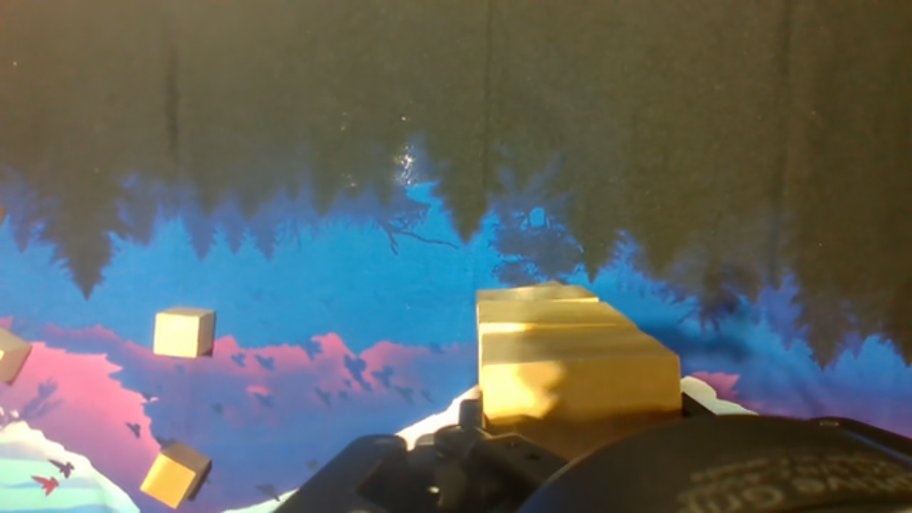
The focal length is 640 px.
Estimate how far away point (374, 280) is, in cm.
47.9
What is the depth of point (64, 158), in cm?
47.0
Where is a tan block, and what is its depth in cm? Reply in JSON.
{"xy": [14, 346], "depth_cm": 46.3}
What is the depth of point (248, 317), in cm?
47.9
